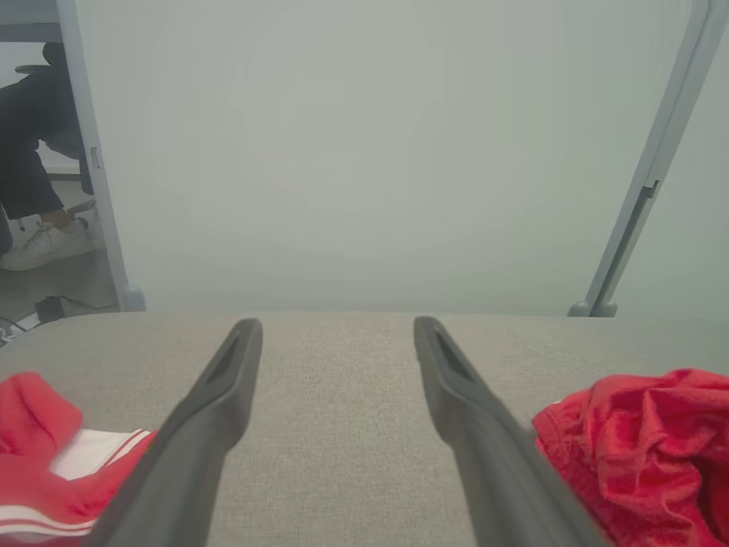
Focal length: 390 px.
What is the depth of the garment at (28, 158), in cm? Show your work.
Real size ~ 41.5 cm
Endpoints: (12, 84), (40, 212)
Apparent size = sqrt((40 - 12)**2 + (212 - 84)**2) = 131 px
Depth = focal length * real size / apparent size = 390 * 41.5 / 131 = 123.5 cm
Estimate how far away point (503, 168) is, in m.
0.699
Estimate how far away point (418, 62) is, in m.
0.612
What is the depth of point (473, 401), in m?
0.075
